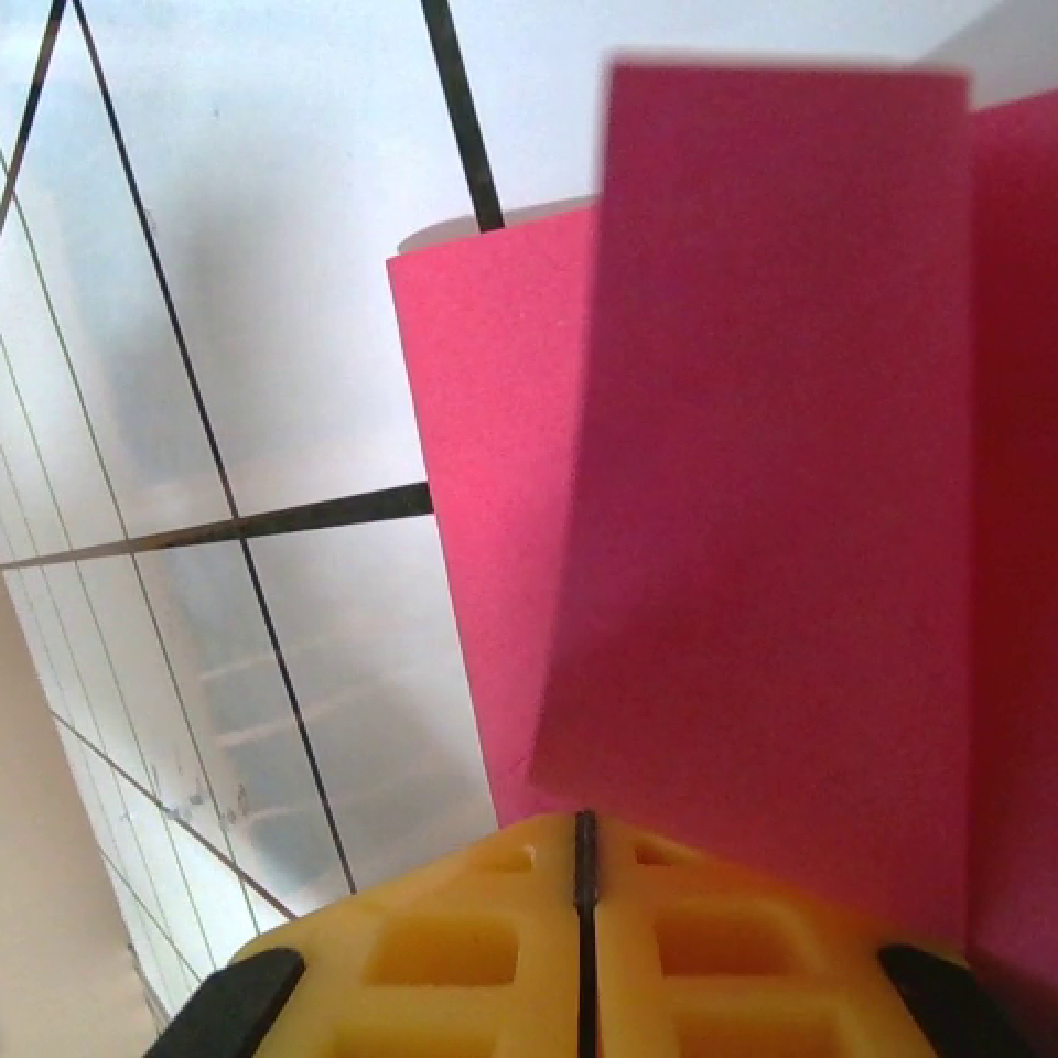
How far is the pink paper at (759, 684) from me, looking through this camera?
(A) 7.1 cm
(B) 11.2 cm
(A)
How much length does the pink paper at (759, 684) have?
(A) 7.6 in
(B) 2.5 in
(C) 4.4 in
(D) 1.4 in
(B)
